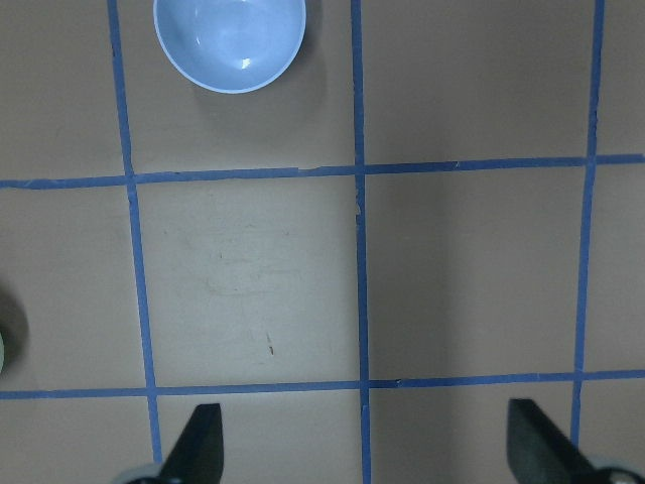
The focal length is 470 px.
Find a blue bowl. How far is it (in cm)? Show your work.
Position in the image: (232, 45)
Edge pixels: (162, 46), (298, 46)
Span in pixels = 298 - 162 = 136 px
Physical span ≈ 12.2 cm
Depth = focal length * physical span / span in pixels = 470 * 12.2 / 136 = 42.2 cm
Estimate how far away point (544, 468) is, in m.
0.119
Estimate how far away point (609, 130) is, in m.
0.485
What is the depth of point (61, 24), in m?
0.467
